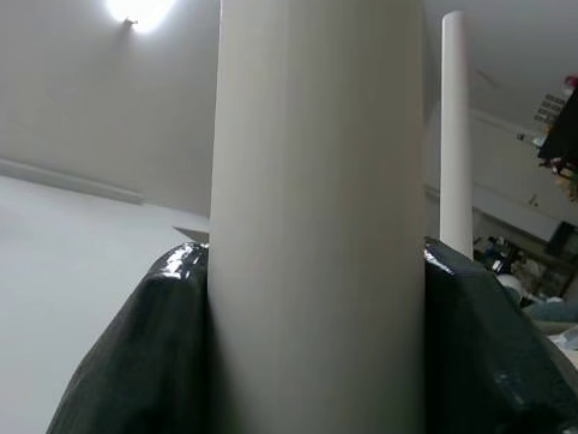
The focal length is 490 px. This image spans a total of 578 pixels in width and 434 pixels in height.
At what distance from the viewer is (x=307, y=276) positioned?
68mm

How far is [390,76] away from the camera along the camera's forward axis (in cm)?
7.2

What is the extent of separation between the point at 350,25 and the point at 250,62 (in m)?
0.016

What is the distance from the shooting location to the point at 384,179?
0.071m

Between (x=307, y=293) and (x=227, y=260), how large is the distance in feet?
0.044

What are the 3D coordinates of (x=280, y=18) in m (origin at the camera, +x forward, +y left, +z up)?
(0.070, 0.001, 0.029)

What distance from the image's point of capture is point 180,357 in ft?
0.206

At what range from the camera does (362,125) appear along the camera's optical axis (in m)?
0.069

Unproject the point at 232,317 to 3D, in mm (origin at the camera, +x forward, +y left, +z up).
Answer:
(71, 8, -15)

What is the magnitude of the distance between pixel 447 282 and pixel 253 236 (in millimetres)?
29

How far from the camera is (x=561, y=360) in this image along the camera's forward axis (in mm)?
62

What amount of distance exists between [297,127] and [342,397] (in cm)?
3.8

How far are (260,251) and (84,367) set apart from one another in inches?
1.09

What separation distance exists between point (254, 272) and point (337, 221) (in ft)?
0.045

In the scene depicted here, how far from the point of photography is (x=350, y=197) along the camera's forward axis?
0.069m

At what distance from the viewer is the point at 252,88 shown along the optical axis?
0.072m

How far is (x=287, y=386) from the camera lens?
2.65 inches

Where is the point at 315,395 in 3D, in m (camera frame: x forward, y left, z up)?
(0.067, -0.004, -0.024)
